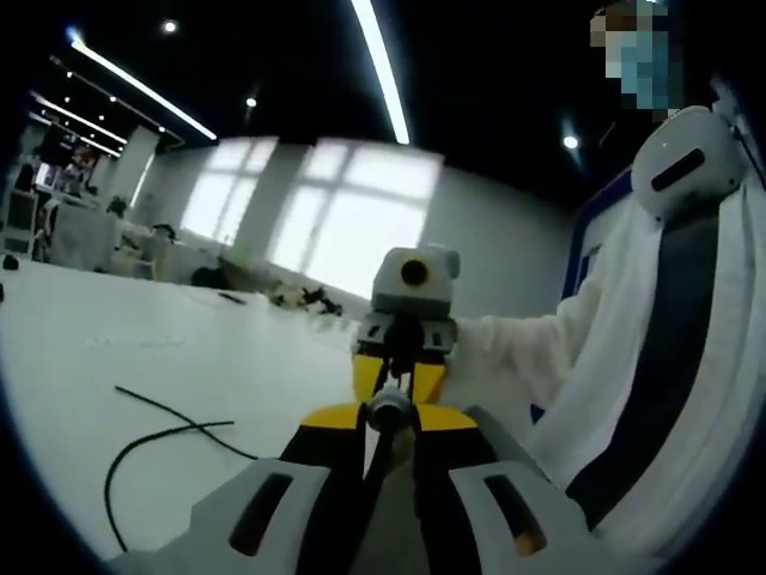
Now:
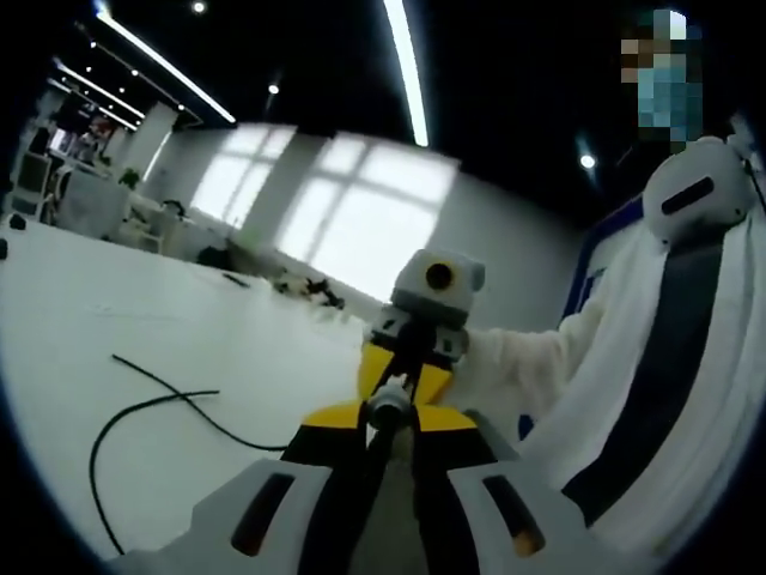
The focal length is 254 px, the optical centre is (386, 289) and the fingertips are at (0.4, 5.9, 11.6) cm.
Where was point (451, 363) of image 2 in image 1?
[443, 356]
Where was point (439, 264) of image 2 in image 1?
[412, 260]
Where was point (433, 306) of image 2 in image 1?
[414, 302]
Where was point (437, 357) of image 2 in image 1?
[428, 353]
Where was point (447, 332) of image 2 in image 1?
[434, 325]
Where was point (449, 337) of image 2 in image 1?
[437, 330]
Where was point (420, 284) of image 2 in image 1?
[397, 284]
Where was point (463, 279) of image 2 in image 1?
[439, 270]
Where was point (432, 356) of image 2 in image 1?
[423, 353]
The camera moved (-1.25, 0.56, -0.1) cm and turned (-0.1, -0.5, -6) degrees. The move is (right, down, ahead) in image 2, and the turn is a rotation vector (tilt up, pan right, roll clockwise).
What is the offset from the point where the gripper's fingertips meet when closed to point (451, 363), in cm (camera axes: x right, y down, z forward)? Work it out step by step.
In image 1: (443, 356)
Lens distortion: too large to triangulate
Depth by eye ~ 19.2 cm
Right of the camera ~ 5.2 cm
Down from the camera ~ 5.9 cm
Offset = (right, down, depth) - fingertips = (5.2, 5.9, 19.2) - (0.4, 5.9, 11.6) = (4.8, 0.0, 7.6) cm
Between the fingers? no
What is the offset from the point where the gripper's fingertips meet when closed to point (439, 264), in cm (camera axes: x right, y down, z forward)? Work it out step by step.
In image 1: (412, 260)
Lens distortion: too large to triangulate
Depth by eye ~ 23.3 cm
Right of the camera = (x - centre x) * depth / focal length = (439 - 386) * 23.3 / 254 = 4.9 cm
Down from the camera = (y - centre y) * depth / focal length = (264 - 289) * 23.3 / 254 = -2.3 cm
Offset = (right, down, depth) - fingertips = (4.9, -2.3, 23.3) - (0.4, 5.9, 11.6) = (4.5, -8.2, 11.7) cm
Between the fingers? no
